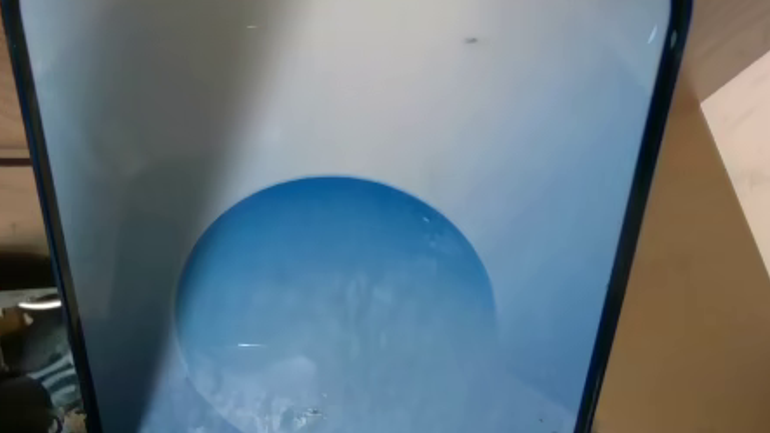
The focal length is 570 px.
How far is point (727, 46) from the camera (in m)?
0.521
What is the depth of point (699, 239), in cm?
78.6
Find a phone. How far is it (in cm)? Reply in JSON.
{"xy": [345, 126], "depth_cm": 6.4}
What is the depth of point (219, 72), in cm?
6.3
